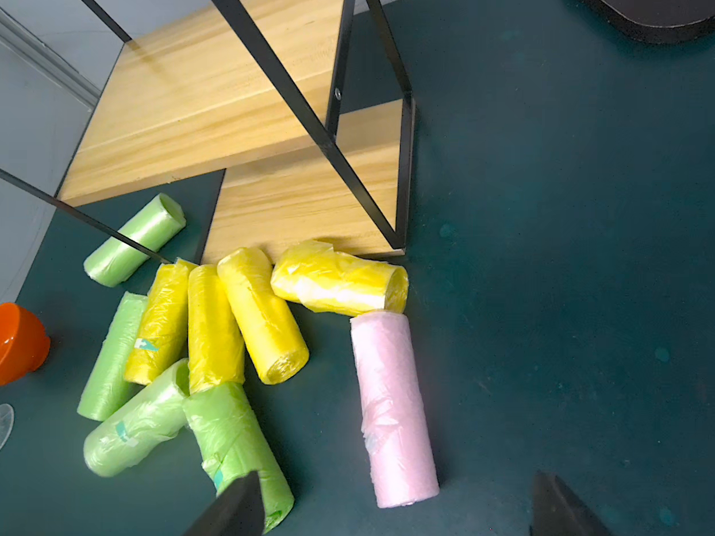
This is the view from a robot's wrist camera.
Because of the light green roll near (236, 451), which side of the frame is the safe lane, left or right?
right

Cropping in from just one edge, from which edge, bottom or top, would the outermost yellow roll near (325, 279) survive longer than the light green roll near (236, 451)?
bottom

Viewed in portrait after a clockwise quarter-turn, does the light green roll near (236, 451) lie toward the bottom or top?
top

